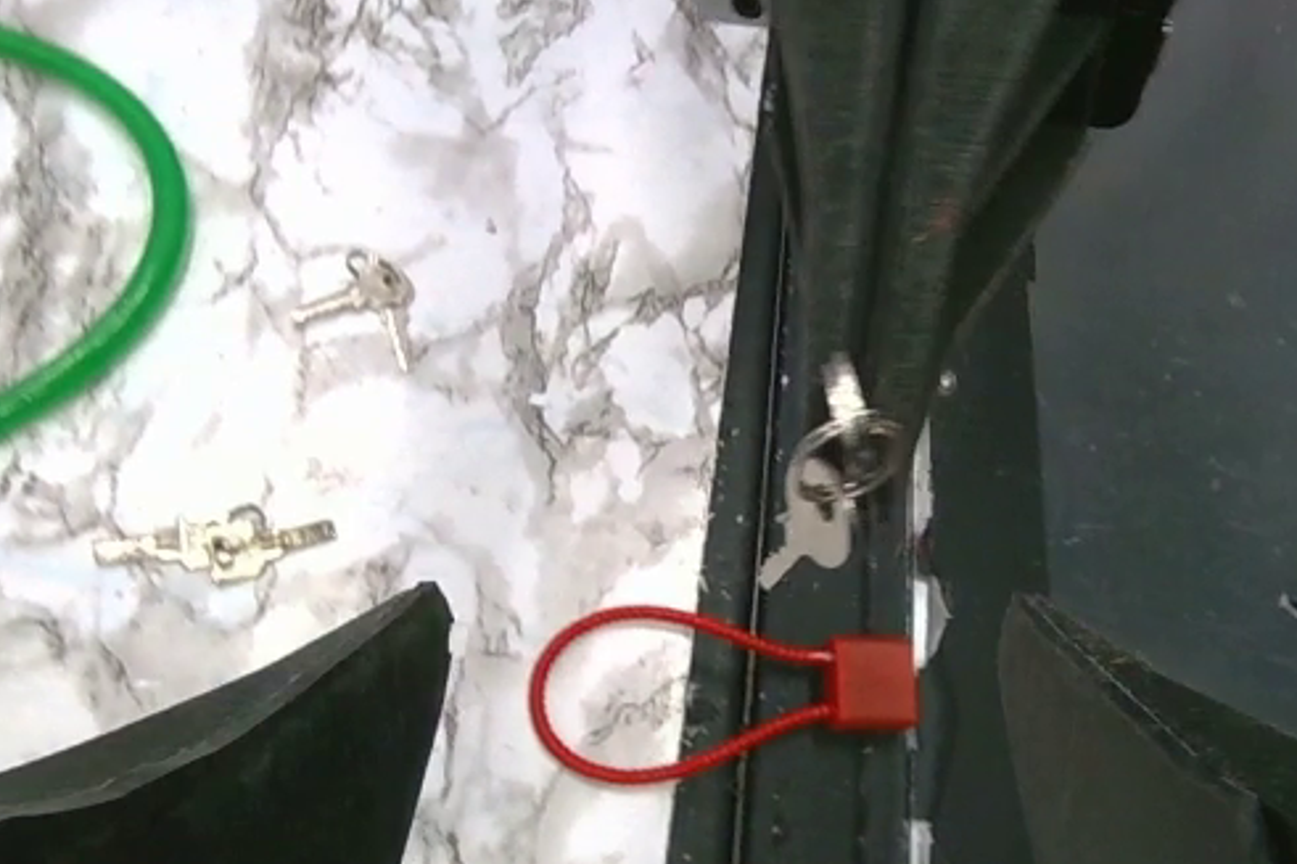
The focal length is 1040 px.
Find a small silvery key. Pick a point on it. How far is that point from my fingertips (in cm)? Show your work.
Where the fingertips would meet: pixel (723, 624), depth: about 14.9 cm
Small silvery key: pixel (236, 548), depth: about 34.9 cm
Ahead = object depth - fingertip depth = 34.9 - 14.9 = 20.0 cm
Right of the fingertips: about -17.4 cm
Down from the fingertips: about 0.0 cm
Straight-line distance = sqrt(ahead^2 + right^2 + down^2) = sqrt(20.0^2 + (-17.4)^2 + 0.0^2) = 26.5 cm
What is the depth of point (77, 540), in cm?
33.6
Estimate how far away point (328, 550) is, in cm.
35.9
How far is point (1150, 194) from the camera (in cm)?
56.4
